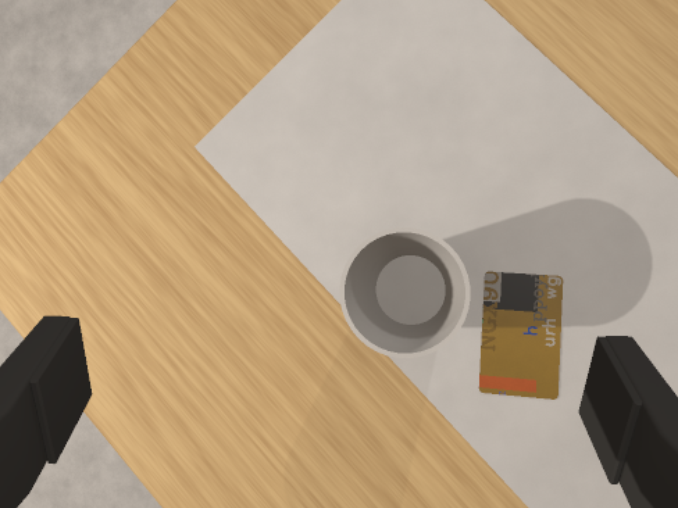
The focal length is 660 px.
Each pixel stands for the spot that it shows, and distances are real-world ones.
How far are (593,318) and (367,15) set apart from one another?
27.6cm

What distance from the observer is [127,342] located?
518 millimetres

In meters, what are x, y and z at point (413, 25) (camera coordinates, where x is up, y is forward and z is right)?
(0.172, 0.489, 0.056)

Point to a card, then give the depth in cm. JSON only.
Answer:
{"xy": [521, 335], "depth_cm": 46.9}

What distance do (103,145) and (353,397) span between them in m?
0.28

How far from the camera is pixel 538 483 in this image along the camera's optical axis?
465 mm

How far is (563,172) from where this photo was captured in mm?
468

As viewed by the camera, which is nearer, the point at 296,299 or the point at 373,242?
the point at 373,242

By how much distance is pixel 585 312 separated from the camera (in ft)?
1.52

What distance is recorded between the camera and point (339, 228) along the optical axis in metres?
0.49

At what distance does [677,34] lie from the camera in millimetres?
460

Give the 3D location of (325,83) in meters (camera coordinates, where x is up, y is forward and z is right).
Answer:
(0.130, 0.498, -0.010)

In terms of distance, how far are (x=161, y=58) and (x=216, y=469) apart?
0.32m

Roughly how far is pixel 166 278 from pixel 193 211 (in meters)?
0.06

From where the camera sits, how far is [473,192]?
47.8cm

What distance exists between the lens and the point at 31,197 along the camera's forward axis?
53.6cm
